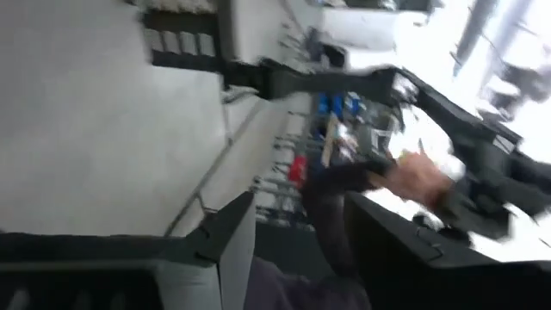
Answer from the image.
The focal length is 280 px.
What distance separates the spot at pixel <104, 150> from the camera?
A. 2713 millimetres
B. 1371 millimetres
B. 1371 millimetres
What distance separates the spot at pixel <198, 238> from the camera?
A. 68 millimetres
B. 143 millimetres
A. 68 millimetres
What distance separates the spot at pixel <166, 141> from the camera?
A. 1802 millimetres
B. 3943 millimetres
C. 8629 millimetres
A. 1802 millimetres
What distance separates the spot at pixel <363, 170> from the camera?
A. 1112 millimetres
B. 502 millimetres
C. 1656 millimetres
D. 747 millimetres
B. 502 millimetres
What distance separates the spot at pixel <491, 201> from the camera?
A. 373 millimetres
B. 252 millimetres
A. 373 millimetres
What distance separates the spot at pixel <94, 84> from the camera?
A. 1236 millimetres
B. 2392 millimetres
A. 1236 millimetres
